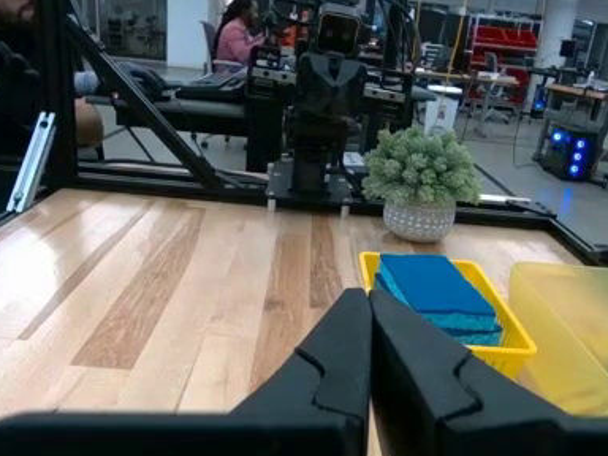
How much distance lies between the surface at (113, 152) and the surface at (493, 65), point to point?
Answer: About 446.0 cm.
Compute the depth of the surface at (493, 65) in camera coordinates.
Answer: About 464.2 cm.
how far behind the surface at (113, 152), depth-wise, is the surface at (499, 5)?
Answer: About 364.9 cm.
